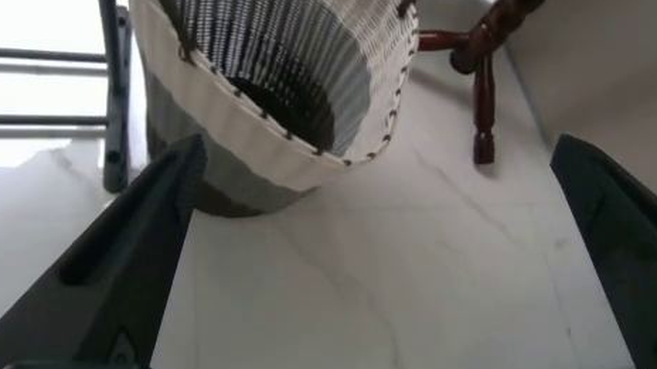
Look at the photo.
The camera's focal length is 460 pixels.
Prompt: Would you say the spot at [91, 201] lies more than 0.5 m from where the camera is?
Response: yes

Prompt: Where along the depth axis is the spot at [653, 156], counting from the camera?
Response: about 1.040 m

Prompt: Would you say the spot at [544, 191] sits under 2 m away from the camera?
Response: yes

Prompt: I'm checking: the spot at [303, 129] further than 0.37 m from the camera?
Response: yes

Prompt: what is distance of the spot at [538, 173] to the camera
Response: about 1.215 m

Prompt: Has the spot at [501, 26] got more than 2 m of space between it and the camera?
Response: no

Prompt: Estimate the distance from the camera to the spot at [351, 19].
Response: about 0.729 m

